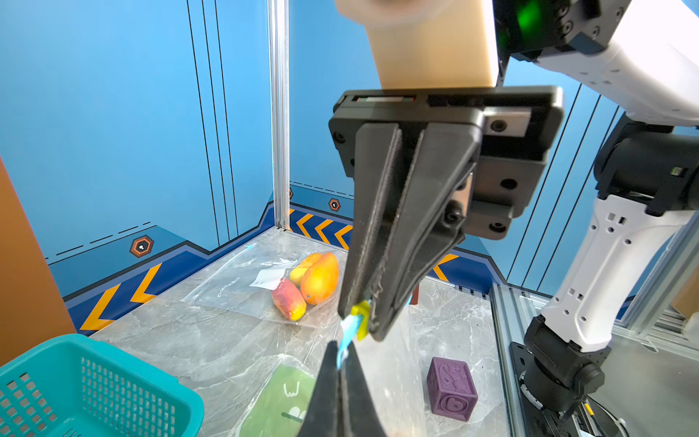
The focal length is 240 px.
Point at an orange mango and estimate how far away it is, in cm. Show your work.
Position in the image: (319, 283)
Opposite edges: (303, 296), (337, 265)
Size in pixels = √((337 − 303)² + (296 − 265)²) = 46 px
True size ≈ 11.3 cm
Depth = focal length × true size / size in pixels = 240 × 11.3 / 46 = 59.0 cm
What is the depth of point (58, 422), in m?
0.33
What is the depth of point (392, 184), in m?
0.11
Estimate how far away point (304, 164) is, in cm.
85.6
